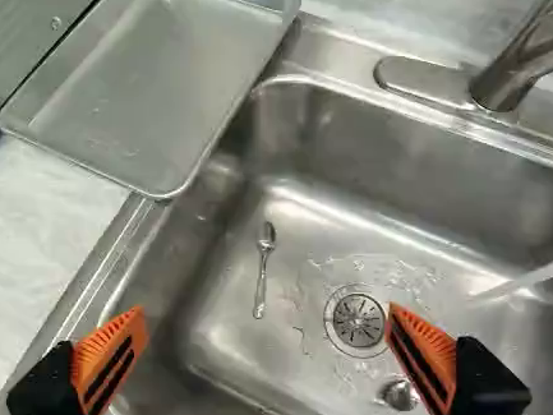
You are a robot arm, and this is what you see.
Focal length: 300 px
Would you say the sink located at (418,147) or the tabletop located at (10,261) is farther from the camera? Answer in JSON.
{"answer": "sink"}
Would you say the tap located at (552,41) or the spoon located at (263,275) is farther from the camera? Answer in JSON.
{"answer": "spoon"}
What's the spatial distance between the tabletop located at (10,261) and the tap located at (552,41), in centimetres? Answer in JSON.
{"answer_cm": 52.8}
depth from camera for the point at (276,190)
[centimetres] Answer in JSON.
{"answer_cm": 52.9}
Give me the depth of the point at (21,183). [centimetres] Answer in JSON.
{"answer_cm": 32.4}
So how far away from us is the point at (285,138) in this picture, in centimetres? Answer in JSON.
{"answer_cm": 45.4}
